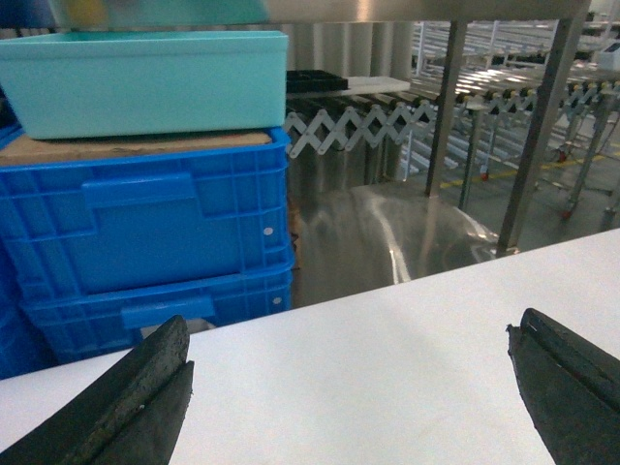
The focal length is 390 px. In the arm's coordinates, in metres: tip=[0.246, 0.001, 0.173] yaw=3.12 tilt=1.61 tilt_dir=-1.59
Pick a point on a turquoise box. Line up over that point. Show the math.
Turquoise box: at (146, 81)
Going straight down, the gripper lands: below the image
Error right in the image ≈ -0.186 m
Error up in the image ≈ 0.357 m
Image right, in the arm's axes = (cos(yaw), sin(yaw)) = (cos(3.12), sin(3.12)) = (-1.000, 0.022)
Image up, in the arm's axes = (-sin(yaw), cos(yaw)) = (-0.022, -1.000)
Move = error right * image right + error up * image up = -0.186 * (-1.000, 0.022) + 0.357 * (-0.022, -1.000) = (0.178, -0.361) m
New position = tip + move = (0.246, 0.001) + (0.178, -0.361) = (0.424, -0.360) m
Distance to move = sqrt(0.178^2 + (-0.361)^2) = 0.402 m
Lined up to begin with (within 0.02 m)? 0.402 >= 0.02, so no
